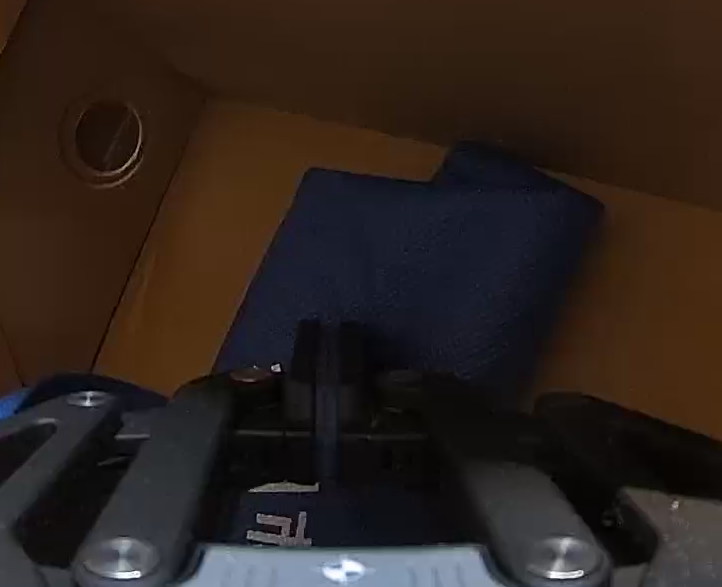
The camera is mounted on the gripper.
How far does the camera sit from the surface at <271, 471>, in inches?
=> It's about 3.9 in away.
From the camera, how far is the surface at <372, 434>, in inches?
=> It's 3.9 in away.
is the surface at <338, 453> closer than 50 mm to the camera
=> No.
